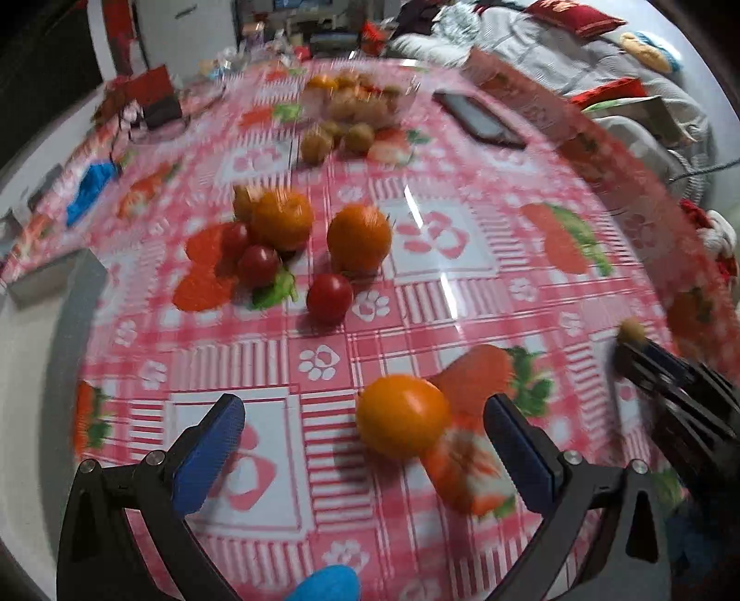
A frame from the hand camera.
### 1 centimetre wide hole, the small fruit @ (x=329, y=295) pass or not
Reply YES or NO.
NO.

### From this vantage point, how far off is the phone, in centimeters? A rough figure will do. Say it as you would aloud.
Twenty-seven centimetres.

